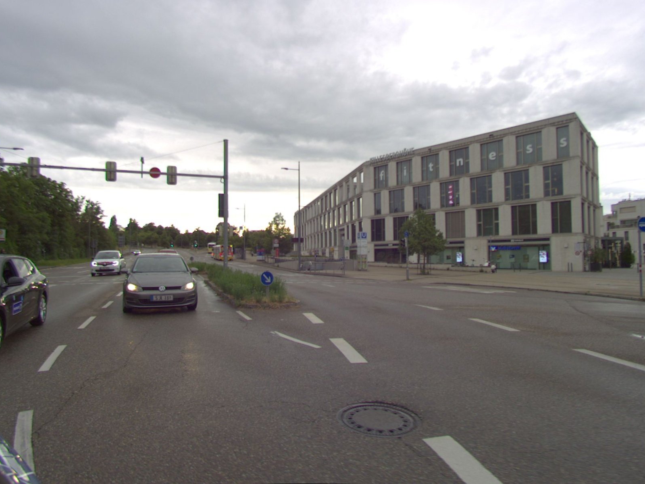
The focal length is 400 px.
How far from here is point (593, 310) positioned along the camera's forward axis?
1235 centimetres

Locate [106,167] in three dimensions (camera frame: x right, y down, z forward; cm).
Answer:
(-1157, -390, 2118)

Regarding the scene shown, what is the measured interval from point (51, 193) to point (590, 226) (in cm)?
7369

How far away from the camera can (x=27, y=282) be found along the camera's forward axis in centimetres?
759

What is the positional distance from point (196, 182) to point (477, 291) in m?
15.8

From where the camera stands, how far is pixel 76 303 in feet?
42.2

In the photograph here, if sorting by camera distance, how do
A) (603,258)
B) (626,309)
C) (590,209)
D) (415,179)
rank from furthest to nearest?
(415,179)
(590,209)
(603,258)
(626,309)

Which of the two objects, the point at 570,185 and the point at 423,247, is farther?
the point at 570,185

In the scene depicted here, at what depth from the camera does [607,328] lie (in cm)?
878

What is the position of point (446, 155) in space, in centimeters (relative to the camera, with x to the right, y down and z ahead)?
(1634, -1119, 5376)

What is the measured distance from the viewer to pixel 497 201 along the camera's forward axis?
160 ft

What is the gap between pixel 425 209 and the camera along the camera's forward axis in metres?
55.7

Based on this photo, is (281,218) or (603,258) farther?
(281,218)

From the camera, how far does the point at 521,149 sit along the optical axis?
47.2 m

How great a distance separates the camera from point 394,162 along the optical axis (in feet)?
195

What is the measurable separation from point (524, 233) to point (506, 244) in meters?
2.30

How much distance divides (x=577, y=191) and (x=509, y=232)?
7961mm

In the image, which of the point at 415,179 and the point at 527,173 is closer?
the point at 527,173

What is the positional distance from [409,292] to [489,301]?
15.3ft

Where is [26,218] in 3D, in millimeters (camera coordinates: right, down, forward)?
(-37352, -2848, 49570)

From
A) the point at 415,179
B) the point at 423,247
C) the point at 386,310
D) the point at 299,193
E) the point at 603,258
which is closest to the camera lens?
the point at 386,310

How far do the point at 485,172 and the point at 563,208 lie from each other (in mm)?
9775

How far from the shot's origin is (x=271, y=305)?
11210mm
